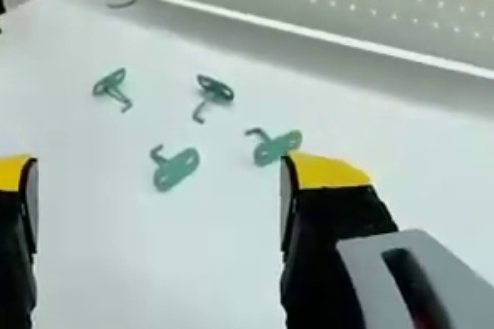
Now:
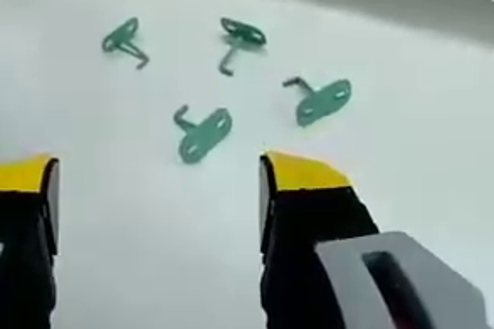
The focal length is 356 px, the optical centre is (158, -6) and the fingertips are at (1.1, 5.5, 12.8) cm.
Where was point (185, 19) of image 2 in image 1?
[166, 73]
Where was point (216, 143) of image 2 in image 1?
[185, 176]
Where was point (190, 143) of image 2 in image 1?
[162, 174]
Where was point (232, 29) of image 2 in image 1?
[206, 85]
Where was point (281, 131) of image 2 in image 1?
[242, 169]
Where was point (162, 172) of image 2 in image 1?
[137, 198]
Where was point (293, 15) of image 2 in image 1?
[263, 77]
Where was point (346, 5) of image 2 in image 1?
[314, 71]
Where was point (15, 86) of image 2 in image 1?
[11, 117]
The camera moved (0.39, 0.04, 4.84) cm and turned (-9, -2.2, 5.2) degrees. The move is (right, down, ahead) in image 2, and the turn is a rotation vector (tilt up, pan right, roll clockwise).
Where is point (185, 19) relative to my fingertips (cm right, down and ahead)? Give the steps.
In image 1: (166, 73)
Lens distortion: small
Corrected for the turn = (166, 73) rotated by (9, 2.2, -5.2) degrees = (184, 14)
Disparity in y = 14 - 19 = -5 px, too small to triangulate
Estimated depth: about 35.0 cm
Right of the camera = (x - centre x) * depth / focal length = (185 - 158) * 35.0 / 356 = 2.7 cm
Down from the camera = (y - centre y) * depth / focal length = (19 - (-6)) * 35.0 / 356 = 2.5 cm
From the fingertips = (right, down, depth) - fingertips = (2.7, 2.5, 35.0) - (1.1, 5.5, 12.8) = (1.6, -3.0, 22.2) cm
Between the fingers? no
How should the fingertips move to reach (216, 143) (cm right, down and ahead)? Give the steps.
In image 1: (185, 176)
Lens distortion: too large to triangulate
Estimated depth: about 22.0 cm
Right of the camera: about 3.8 cm
Down from the camera: about 10.0 cm
From the fingertips = (right, down, depth) - fingertips = (3.8, 10.0, 22.0) - (1.1, 5.5, 12.8) = (2.7, 4.5, 9.2) cm
Between the fingers? no
